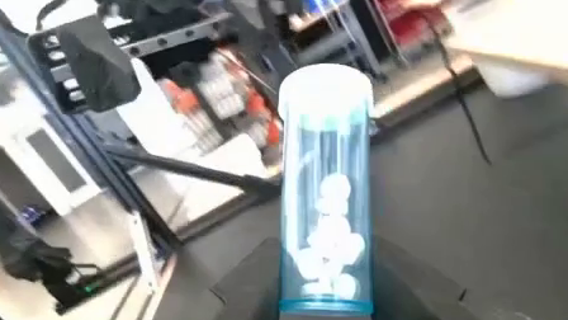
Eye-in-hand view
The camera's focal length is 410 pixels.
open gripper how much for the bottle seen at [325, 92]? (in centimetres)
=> 2.2 centimetres
